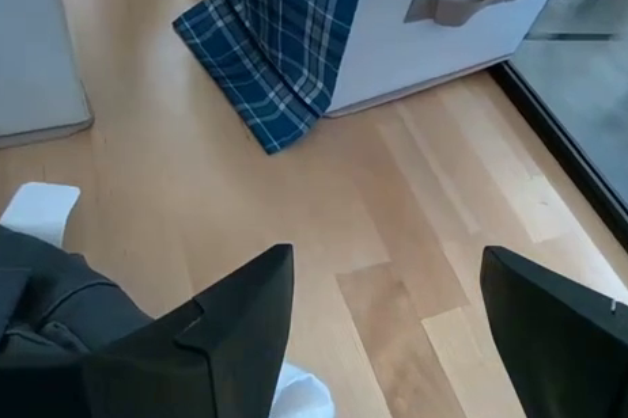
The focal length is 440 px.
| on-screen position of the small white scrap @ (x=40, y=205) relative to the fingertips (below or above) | above |
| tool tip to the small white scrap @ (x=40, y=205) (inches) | 10.2 |
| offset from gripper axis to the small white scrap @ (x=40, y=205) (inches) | 8.0 left, then 1.9 down |
